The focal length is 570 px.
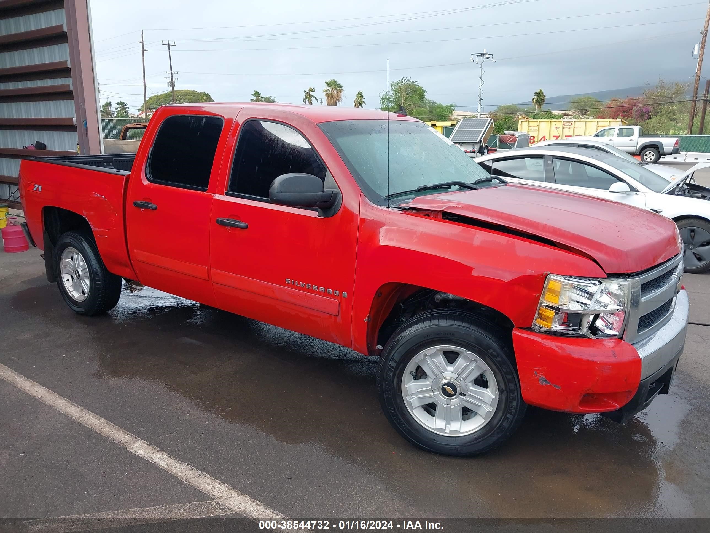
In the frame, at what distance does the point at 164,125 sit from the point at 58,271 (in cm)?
206

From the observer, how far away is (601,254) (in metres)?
2.78

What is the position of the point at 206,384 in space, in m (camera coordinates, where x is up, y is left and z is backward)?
(-0.86, 1.08, -4.13)

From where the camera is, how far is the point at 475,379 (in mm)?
3156

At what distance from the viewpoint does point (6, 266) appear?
24.4 feet

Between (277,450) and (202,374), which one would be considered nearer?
(277,450)

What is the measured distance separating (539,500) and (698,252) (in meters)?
5.96

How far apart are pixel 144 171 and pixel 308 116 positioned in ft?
5.31

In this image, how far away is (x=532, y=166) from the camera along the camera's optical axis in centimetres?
812

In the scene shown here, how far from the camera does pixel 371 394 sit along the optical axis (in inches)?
160

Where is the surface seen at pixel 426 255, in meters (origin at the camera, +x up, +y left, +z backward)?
(0.06, -0.39, -3.08)

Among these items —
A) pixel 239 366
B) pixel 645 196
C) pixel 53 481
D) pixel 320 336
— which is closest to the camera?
pixel 53 481

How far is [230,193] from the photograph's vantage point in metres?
3.99

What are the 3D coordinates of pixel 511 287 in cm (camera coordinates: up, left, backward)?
(-10, -78, -283)

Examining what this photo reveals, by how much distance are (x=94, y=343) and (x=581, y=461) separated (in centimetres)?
390

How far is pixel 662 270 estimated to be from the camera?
122 inches

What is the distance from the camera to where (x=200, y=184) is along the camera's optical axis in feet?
13.7

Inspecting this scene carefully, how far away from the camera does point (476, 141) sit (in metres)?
18.4

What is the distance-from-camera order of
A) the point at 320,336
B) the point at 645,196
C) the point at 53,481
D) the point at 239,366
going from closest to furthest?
1. the point at 53,481
2. the point at 320,336
3. the point at 239,366
4. the point at 645,196

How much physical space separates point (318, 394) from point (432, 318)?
1.26 meters

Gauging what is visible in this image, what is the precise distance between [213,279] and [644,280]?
2.82 metres

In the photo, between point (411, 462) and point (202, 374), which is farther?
point (202, 374)

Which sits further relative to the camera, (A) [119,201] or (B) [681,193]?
(B) [681,193]
